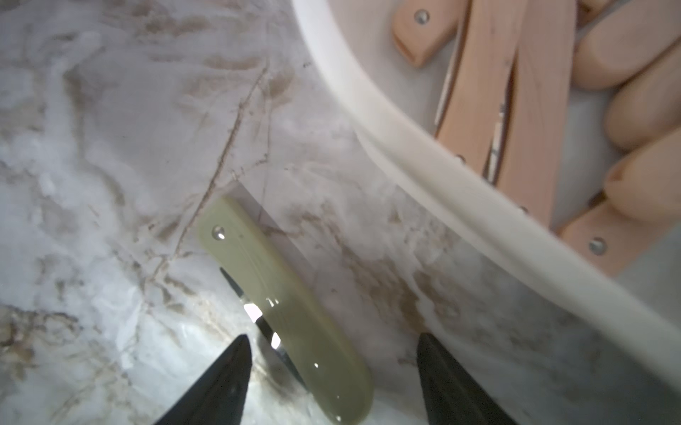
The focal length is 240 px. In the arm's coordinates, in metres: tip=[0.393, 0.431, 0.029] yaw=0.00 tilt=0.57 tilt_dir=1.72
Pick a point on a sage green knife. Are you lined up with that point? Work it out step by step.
Sage green knife: pixel (284, 313)
Spot straight below the gripper: (336, 347)
Gap right in the picture ≈ -0.020 m
Gap up in the picture ≈ 0.012 m
Picture right, in the arm's axes = (cos(yaw), sin(yaw)) = (cos(0.00), sin(0.00)) = (1.000, 0.000)
Picture up, in the arm's axes = (-sin(yaw), cos(yaw)) = (0.000, 1.000)
Move = gap right × picture right + gap up × picture up = -0.020 × (1.000, 0.000) + 0.012 × (0.000, 1.000) = (-0.020, 0.012) m
Target = tip + move = (0.393, 0.431) + (-0.020, 0.012) = (0.373, 0.443) m
Length of the move = √((-0.020)² + 0.012²) = 0.023 m
Lined up (within 0.02 m)? 0.023 ≥ 0.02, so no
